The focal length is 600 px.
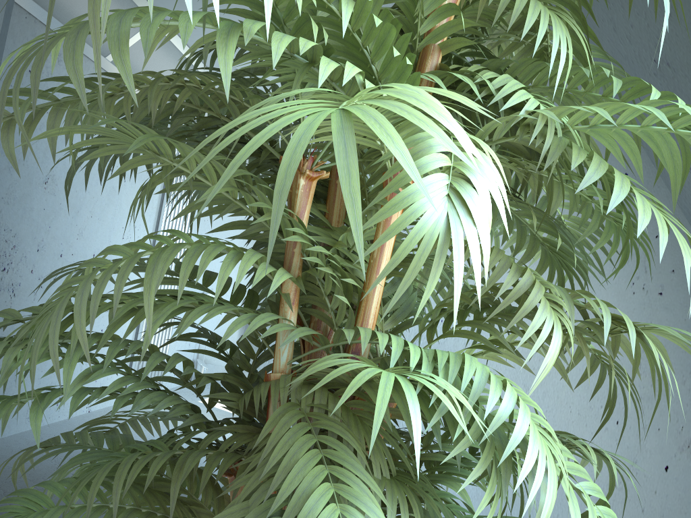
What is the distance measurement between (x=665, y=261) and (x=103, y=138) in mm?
1582

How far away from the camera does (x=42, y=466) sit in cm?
192

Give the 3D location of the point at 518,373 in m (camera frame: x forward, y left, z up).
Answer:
(1.74, -0.50, -0.33)

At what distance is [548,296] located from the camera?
0.65 m

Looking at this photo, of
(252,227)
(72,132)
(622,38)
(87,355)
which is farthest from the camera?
(622,38)

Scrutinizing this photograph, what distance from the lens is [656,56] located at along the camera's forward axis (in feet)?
4.78

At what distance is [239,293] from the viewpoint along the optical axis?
0.79m

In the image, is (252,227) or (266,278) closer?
(252,227)

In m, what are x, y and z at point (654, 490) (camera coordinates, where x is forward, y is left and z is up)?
(1.66, -0.86, -0.64)

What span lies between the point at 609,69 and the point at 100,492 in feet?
3.24

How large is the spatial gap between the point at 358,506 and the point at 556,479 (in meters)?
0.18

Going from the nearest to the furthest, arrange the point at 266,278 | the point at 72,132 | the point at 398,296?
the point at 398,296
the point at 72,132
the point at 266,278

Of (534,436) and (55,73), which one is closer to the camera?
(534,436)

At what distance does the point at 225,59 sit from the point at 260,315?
0.31 m

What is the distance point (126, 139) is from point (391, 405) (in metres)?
0.44

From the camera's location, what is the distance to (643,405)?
169 centimetres

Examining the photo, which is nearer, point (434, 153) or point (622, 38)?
point (434, 153)

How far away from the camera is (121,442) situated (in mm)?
1083

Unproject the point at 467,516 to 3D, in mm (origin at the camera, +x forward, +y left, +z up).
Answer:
(732, -150, -316)

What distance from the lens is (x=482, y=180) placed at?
44 centimetres

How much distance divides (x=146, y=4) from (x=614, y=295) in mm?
1767

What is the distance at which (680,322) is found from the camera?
169 centimetres

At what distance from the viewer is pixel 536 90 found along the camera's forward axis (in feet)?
2.58
